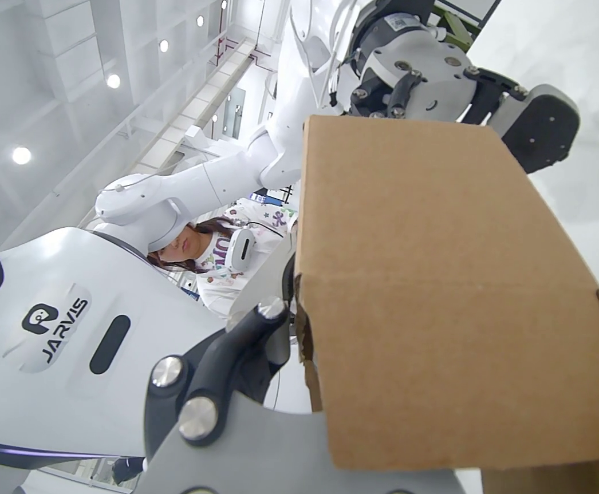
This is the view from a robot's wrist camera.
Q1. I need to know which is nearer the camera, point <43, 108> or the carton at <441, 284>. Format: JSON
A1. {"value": "carton at <441, 284>"}

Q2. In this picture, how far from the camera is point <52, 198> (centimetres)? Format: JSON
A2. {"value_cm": 409.6}

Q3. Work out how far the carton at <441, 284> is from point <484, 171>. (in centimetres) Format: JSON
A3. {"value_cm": 5.4}

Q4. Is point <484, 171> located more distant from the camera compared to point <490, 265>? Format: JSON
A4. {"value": true}

